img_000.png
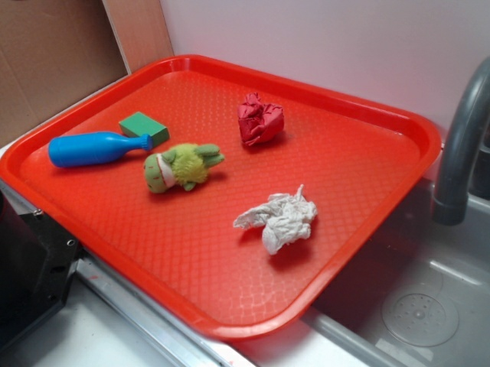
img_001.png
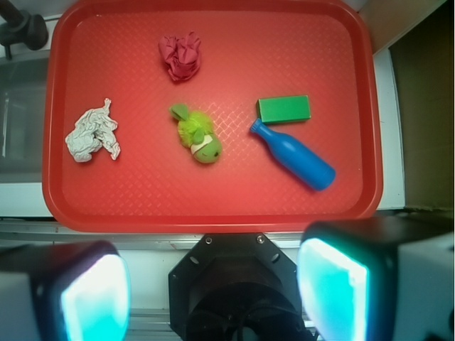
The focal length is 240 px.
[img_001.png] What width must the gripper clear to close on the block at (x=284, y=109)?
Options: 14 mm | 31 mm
31 mm
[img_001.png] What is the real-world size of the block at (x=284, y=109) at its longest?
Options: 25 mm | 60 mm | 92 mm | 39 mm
60 mm
